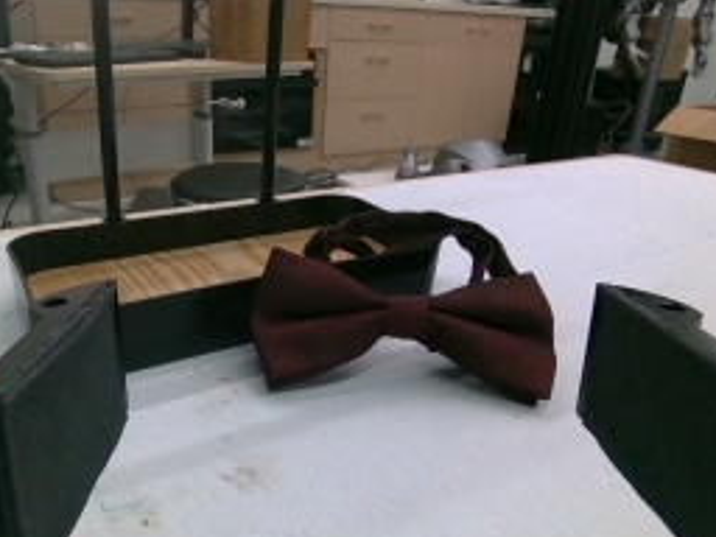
Input: Distance of the spot at pixel <303, 328> from the lens? In centimetres, please. Number only.
Output: 23.4
Input: distance from camera to the spot at pixel <51, 1>? In centimetres, please. Number only.
Output: 213.3
Input: distance camera the spot at pixel <412, 93>
In centimetres, please. Number only.
Output: 326.9
Input: Find the depth of the spot at pixel <482, 12>. In centimetres, please. Number only.
Output: 334.3
